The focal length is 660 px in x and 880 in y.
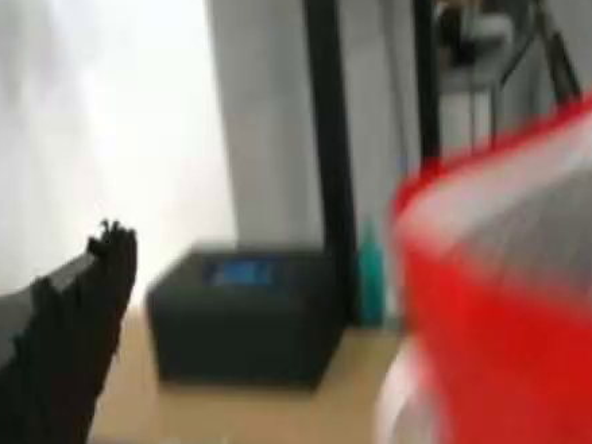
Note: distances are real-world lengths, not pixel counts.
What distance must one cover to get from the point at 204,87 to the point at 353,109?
39.6cm

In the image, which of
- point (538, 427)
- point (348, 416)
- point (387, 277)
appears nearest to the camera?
point (538, 427)

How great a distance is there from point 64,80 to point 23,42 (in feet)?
0.266

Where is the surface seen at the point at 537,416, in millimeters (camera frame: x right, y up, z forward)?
(62, -38, 162)

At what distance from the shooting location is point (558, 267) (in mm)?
343

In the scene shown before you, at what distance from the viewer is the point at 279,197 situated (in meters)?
1.026

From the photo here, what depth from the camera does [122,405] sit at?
0.789 metres

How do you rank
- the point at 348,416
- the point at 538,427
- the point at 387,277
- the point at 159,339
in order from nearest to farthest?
1. the point at 538,427
2. the point at 348,416
3. the point at 159,339
4. the point at 387,277

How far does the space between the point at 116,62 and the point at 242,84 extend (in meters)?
0.177

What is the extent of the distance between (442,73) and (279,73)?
3.605 feet

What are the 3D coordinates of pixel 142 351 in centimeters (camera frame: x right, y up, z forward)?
(-20.5, -13.2, 89.9)

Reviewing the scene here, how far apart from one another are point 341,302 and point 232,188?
0.195m

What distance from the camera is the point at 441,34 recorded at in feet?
6.857

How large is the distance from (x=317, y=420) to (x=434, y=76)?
912 millimetres

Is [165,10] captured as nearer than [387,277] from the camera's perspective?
Yes

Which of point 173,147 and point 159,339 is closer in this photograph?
point 159,339

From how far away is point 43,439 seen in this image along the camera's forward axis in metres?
0.093

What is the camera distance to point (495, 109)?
1.995 m

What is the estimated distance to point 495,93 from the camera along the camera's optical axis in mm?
1994

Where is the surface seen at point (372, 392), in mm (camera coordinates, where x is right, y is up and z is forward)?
(89, -145, 734)

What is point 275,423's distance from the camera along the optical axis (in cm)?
71.4

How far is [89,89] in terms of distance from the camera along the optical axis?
981 millimetres

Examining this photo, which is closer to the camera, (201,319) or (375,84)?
(201,319)
